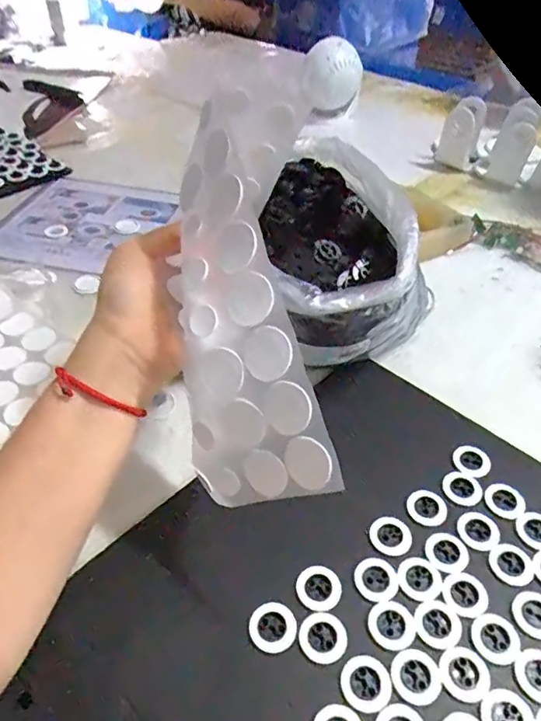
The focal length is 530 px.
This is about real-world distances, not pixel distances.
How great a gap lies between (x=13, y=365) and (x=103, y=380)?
0.567ft

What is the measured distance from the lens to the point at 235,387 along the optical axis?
297 millimetres

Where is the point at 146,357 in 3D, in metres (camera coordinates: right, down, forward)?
(-0.077, -0.002, 0.332)

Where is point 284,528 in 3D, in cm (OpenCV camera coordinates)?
(1.0, 12.0, 37.9)

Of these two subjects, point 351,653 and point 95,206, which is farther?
point 95,206

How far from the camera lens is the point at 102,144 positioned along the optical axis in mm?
820

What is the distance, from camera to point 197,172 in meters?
0.319

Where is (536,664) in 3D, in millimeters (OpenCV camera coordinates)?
(159, 181, 317)

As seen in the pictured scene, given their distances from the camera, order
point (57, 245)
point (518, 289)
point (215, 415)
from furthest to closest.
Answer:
point (57, 245) > point (518, 289) > point (215, 415)

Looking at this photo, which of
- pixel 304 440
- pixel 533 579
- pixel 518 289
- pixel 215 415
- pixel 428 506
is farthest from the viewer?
pixel 518 289

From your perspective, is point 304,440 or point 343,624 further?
point 343,624

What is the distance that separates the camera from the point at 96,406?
33.4cm

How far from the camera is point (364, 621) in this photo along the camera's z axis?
332 millimetres

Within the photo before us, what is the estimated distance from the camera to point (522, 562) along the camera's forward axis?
36.2 cm

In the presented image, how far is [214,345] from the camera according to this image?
0.980 feet

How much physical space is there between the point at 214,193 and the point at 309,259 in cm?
17.8

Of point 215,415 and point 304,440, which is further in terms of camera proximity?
point 215,415

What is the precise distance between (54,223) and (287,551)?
52.8 centimetres

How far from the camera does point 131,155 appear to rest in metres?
0.840

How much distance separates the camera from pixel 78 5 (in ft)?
4.190

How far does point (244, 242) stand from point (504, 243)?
487mm

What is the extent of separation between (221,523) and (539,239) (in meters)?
0.535

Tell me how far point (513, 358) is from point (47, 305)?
1.537 ft
